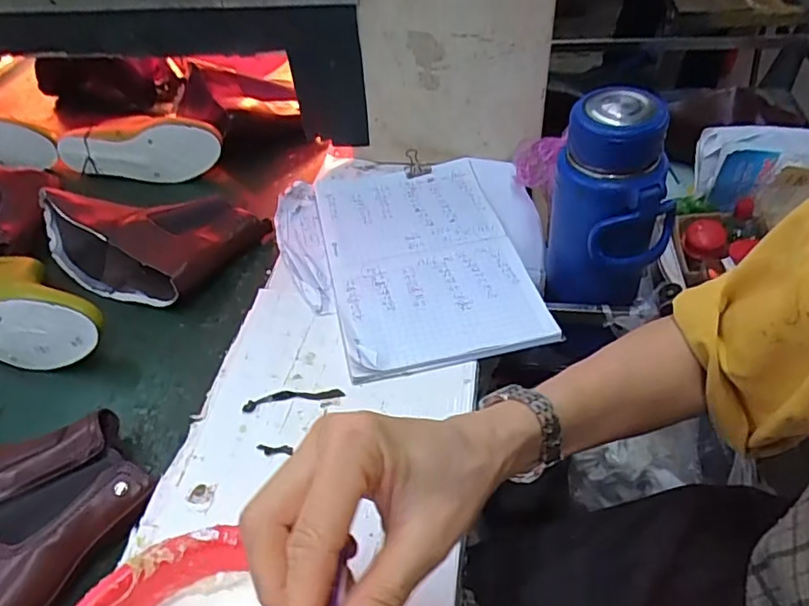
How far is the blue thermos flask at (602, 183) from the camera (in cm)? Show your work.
Endpoints: (625, 86), (603, 304)
Physical size ≈ 21.2 cm
Size in pixels = √((625 − 603)² + (304 − 86)²) = 219 px
Focal length ≈ 580 px
Depth = focal length × physical size / size in pixels = 580 × 21.2 / 219 = 56.1 cm
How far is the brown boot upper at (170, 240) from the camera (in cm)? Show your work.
Endpoints: (42, 214), (271, 227)
Physical size ≈ 28.4 cm
Size in pixels = √((271 − 42)² + (227 − 214)²) = 229 px
Depth = focal length × physical size / size in pixels = 580 × 28.4 / 229 = 71.9 cm
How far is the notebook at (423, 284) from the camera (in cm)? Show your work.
Endpoints: (332, 285), (526, 245)
Physical size ≈ 22.5 cm
Size in pixels = √((526 − 332)² + (285 − 245)²) = 198 px
Depth = focal length × physical size / size in pixels = 580 × 22.5 / 198 = 65.9 cm
